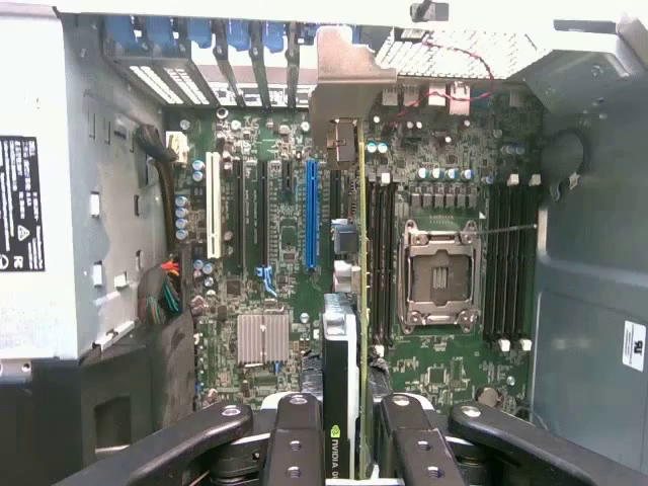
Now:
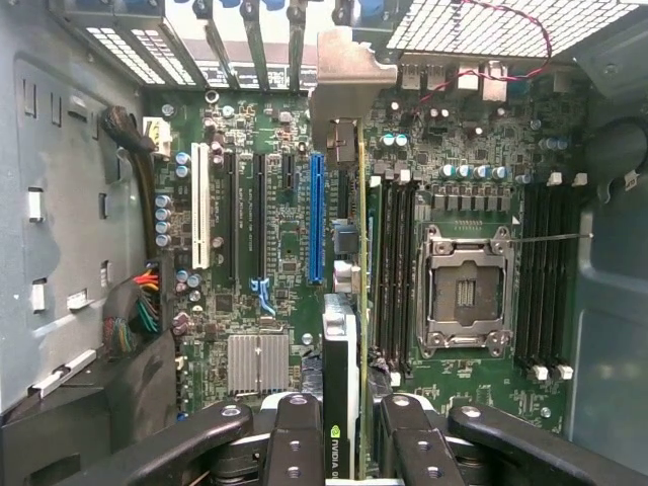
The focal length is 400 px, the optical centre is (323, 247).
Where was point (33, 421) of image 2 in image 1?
[99, 366]
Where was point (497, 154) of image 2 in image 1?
[465, 159]
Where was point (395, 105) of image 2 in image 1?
[377, 119]
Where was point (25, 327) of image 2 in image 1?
[90, 297]
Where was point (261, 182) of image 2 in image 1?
[264, 185]
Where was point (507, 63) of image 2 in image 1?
[469, 83]
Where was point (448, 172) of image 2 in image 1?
[422, 175]
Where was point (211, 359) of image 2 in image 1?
[222, 336]
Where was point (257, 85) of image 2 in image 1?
[260, 103]
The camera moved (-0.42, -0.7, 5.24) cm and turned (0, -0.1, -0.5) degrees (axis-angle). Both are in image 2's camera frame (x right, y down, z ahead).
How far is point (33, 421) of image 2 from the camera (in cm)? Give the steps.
Match in image 1: (99, 366)
Lens distortion: small
With the camera's turn undone = (99, 366) rotated by (0, 0.1, 0.5) degrees = (99, 364)
Disparity in x = 99 − 33 = 66 px
Pixels from centre = 99 − 323 = -224 px
Depth = (focal length × move right − pixels from centre × move ahead) / disparity = (400 × (-0.42) − (-224) × 5.24) / 66 = (-168 − (-1173.76)) / 66 = 1005.76 / 66 = 15.2 cm
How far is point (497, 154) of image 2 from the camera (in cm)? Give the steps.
Match in image 1: (465, 159)
Lens distortion: small
With the camera's turn undone = (465, 159) rotated by (0, 0.1, 0.5) degrees = (467, 160)
Disparity in x = 467 − 497 = -30 px
Pixels from centre = 467 − 323 = 144 px
Depth = (focal length × move right − pixels from centre × move ahead) / disparity = (400 × (-0.42) − 144 × 5.24) / (-30) = (-168 − 754.56) / (-30) = -922.56 / (-30) = 30.8 cm
